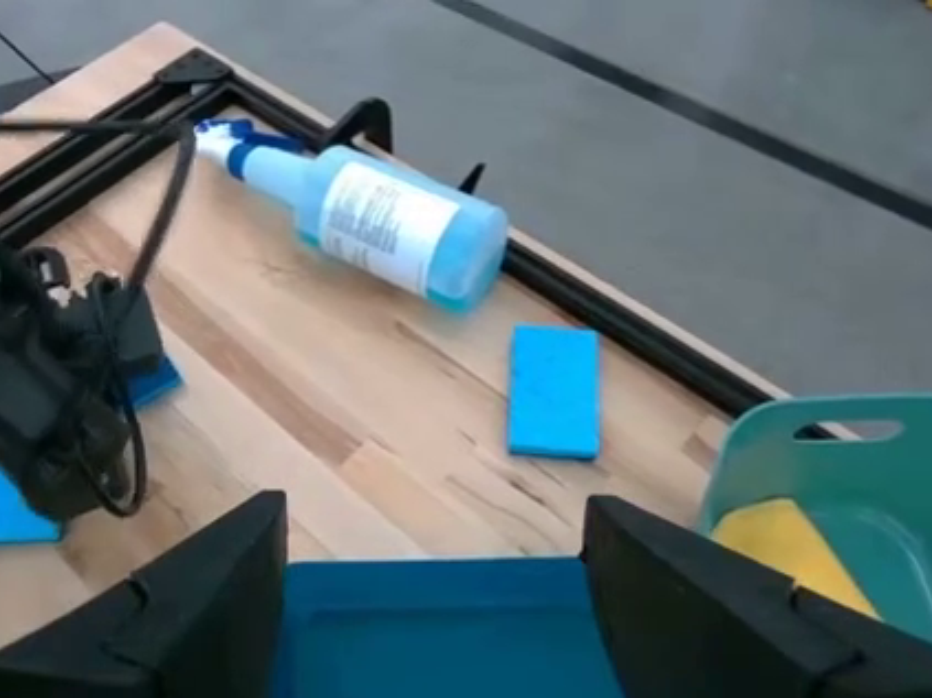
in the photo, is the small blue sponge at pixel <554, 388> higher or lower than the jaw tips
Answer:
higher
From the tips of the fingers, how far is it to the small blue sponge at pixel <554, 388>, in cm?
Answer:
around 43.8 cm
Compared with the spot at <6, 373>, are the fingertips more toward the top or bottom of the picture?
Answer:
bottom
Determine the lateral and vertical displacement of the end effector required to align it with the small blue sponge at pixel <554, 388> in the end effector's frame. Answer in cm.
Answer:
right by 12.3 cm; down by 12.3 cm
